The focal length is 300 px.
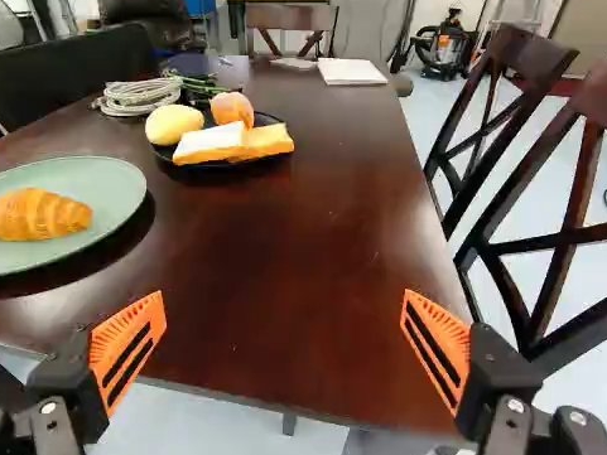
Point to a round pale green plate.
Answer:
(121, 177)

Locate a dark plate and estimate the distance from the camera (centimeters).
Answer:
(201, 169), 46.2 centimeters

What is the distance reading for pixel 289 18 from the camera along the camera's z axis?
3.563 feet

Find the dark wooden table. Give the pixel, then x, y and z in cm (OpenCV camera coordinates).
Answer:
(258,248), at (-5.1, 2.5, 33.4)

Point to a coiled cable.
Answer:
(138,96)

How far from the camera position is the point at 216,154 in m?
0.438

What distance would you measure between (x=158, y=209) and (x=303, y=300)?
0.763ft

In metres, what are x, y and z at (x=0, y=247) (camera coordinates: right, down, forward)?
(-0.334, 0.022, 0.301)

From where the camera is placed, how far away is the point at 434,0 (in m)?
3.747

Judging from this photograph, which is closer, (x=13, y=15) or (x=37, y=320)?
(x=37, y=320)

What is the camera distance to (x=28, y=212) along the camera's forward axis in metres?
0.306

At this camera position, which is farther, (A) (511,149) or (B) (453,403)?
(A) (511,149)

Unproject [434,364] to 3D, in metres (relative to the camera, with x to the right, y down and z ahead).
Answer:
(0.062, 0.065, 0.143)

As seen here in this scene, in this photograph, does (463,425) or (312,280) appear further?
(312,280)

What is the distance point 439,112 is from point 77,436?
3424mm

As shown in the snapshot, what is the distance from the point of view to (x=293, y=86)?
841 mm

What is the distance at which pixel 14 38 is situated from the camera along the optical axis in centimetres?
245.8

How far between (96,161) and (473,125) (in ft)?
9.939

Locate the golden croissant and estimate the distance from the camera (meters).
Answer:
(32, 213), 0.306 meters

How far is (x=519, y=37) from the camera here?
750 millimetres

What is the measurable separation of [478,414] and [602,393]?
1293mm

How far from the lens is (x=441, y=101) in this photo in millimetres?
3285
